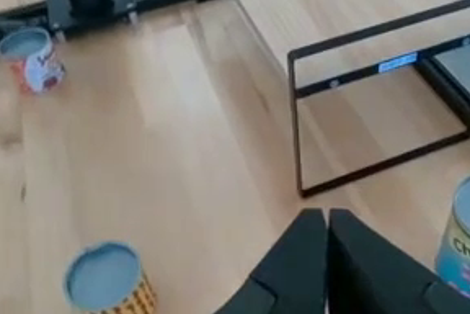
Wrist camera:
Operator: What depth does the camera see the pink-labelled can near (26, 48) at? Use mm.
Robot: 657 mm from the camera.
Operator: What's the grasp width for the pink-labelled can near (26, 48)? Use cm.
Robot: I'd put it at 5.8 cm.
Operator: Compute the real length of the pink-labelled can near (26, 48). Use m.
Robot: I'd say 0.083 m.
